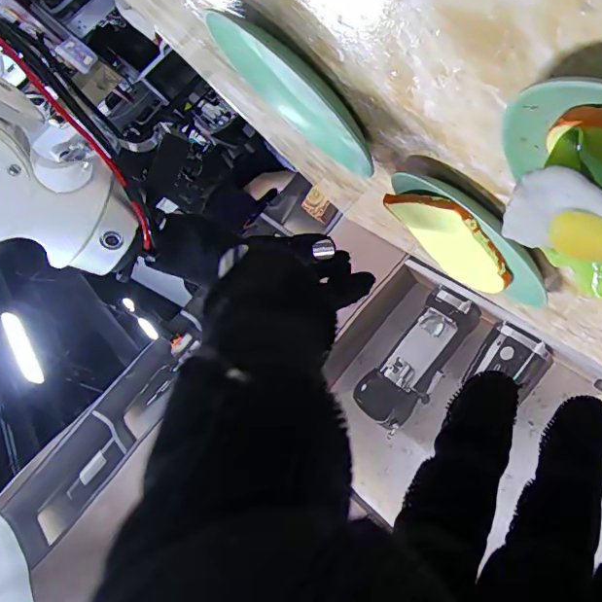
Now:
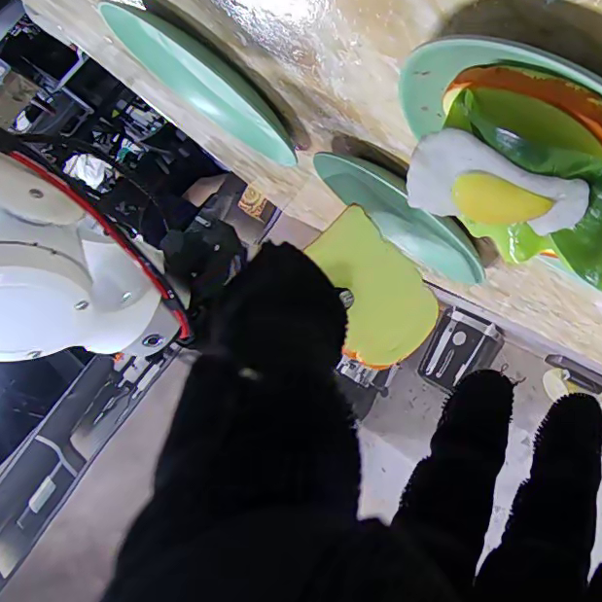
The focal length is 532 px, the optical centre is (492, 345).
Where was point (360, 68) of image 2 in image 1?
[457, 93]
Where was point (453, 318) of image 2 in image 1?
[502, 332]
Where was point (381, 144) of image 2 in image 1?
[462, 165]
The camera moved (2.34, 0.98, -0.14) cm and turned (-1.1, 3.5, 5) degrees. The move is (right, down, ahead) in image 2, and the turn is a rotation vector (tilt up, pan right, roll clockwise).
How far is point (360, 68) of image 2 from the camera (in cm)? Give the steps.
Same point in image 1: (457, 93)
Lens distortion: small
Corrected for the turn = (457, 93) rotated by (1.1, -3.5, -5) degrees = (401, 84)
Parallax in x = 401 - 360 = 41 px
Pixels from centre = 401 - 492 = -91 px
Depth = (focal length * move right - pixels from centre * move ahead) / parallax = (532 * 2.34 - (-91) * (-0.14)) / 41 = (1244.88 - 12.74) / 41 = 1232.14 / 41 = 30.1 cm
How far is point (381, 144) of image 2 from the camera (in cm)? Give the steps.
Same point in image 1: (462, 165)
Lens distortion: small
Corrected for the turn = (462, 165) rotated by (1.1, -3.5, -5) degrees = (413, 157)
Parallax in x = 413 - 381 = 32 px
Pixels from centre = 413 - 492 = -79 px
Depth = (focal length * move right - pixels from centre * move ahead) / parallax = (532 * 2.34 - (-79) * (-0.14)) / 32 = (1244.88 - 11.06) / 32 = 1233.82 / 32 = 38.6 cm
